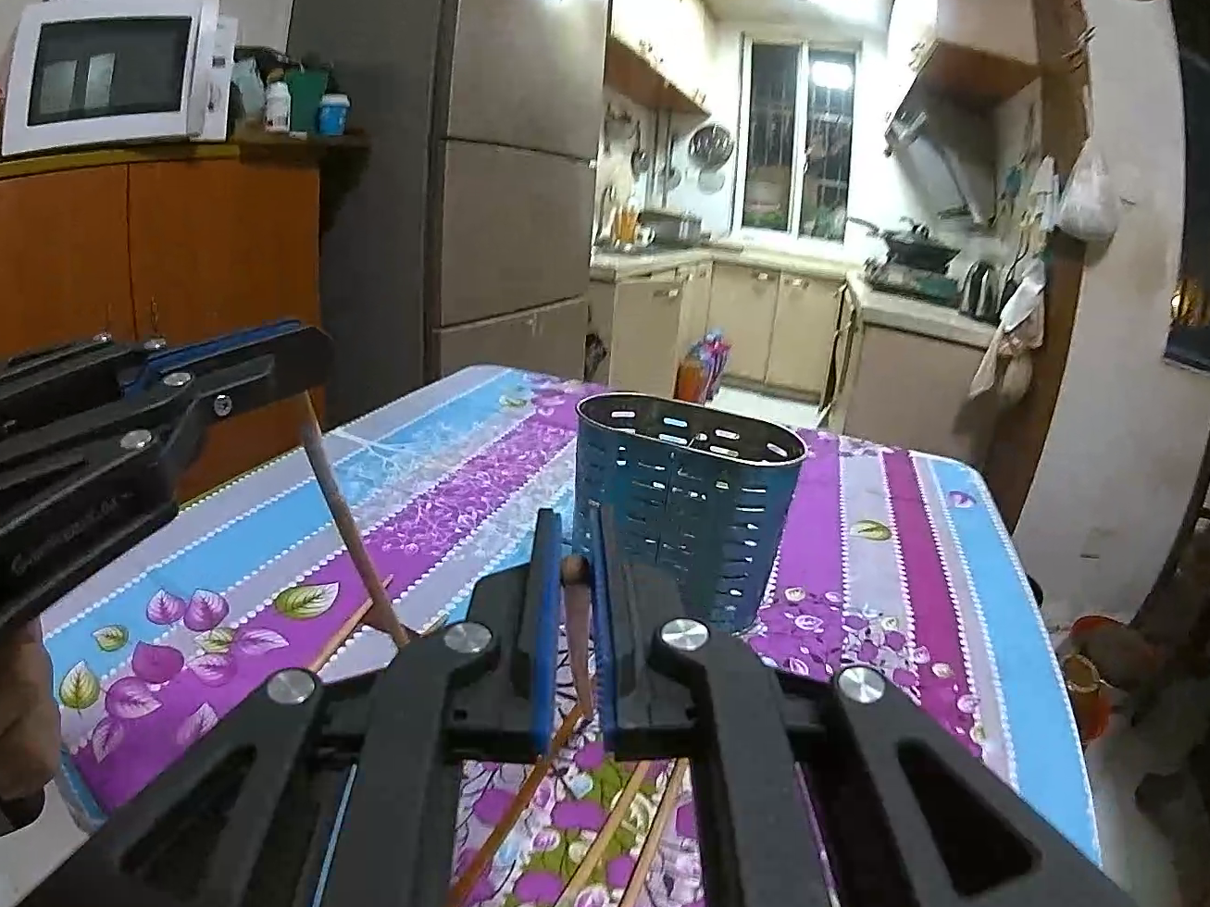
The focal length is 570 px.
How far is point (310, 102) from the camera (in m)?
0.875
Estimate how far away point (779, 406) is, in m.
3.008
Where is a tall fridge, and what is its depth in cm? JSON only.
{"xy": [457, 10], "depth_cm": 83.2}
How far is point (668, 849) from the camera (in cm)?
20.7
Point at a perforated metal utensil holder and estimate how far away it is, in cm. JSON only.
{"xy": [699, 482], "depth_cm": 32.9}
